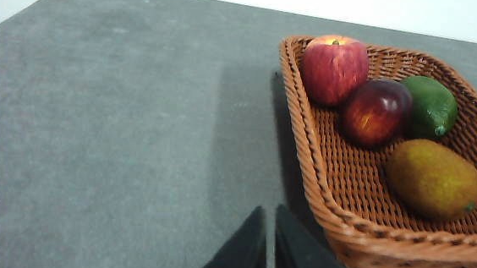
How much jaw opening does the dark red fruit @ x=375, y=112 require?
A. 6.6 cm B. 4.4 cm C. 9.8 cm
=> A
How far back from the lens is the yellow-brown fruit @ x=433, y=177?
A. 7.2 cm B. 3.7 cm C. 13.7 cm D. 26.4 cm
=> D
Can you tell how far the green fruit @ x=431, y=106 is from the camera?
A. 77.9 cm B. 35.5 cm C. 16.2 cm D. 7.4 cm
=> B
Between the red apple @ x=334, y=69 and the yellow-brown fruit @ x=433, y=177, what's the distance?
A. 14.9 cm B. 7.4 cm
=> A
